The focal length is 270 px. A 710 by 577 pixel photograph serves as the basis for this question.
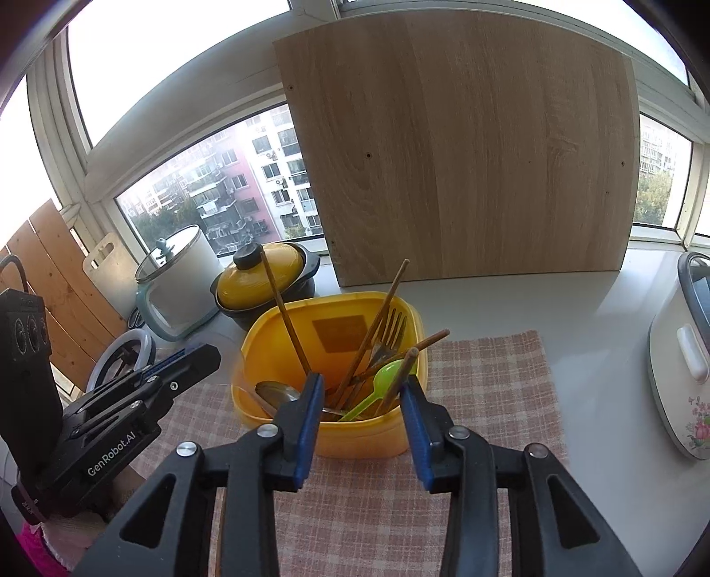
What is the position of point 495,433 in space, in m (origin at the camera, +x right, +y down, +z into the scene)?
(0.148, 0.134, 0.243)

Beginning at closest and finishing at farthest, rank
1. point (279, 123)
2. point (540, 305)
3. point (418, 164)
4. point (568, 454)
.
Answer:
point (568, 454) → point (418, 164) → point (540, 305) → point (279, 123)

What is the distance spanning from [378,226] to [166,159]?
18.77 inches

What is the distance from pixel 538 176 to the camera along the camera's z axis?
288mm

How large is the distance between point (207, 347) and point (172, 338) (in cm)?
38.0

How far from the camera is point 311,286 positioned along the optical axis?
42.5 cm

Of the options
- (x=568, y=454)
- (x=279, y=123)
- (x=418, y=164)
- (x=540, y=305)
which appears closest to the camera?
(x=568, y=454)

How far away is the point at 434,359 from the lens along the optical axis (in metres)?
0.328

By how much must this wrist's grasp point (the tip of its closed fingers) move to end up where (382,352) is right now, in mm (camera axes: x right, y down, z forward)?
(21, 2, 106)

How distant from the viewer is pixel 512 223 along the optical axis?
344mm

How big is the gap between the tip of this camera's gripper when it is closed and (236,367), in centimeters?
12.0

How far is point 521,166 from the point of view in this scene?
0.287 metres

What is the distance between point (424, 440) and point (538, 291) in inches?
15.56

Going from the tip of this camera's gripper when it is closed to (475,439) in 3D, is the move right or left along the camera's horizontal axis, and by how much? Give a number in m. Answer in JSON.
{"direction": "right", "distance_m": 0.037}

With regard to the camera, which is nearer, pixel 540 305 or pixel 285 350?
pixel 285 350

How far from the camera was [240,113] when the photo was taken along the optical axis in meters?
0.338

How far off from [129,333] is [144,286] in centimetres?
23.0

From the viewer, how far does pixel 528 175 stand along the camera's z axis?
11.49 inches

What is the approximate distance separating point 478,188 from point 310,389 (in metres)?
0.346

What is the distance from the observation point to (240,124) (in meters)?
0.385

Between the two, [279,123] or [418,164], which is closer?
[418,164]

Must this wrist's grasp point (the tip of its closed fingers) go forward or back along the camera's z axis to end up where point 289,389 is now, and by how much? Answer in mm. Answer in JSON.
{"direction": "forward", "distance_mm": 85}

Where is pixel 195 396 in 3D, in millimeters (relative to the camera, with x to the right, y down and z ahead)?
(-256, 140, 362)

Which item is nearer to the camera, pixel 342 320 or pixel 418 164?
pixel 342 320

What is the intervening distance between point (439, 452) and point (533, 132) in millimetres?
391

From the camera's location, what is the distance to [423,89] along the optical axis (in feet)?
0.817

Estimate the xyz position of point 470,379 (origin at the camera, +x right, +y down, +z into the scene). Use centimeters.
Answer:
(13.4, 8.4, 29.6)
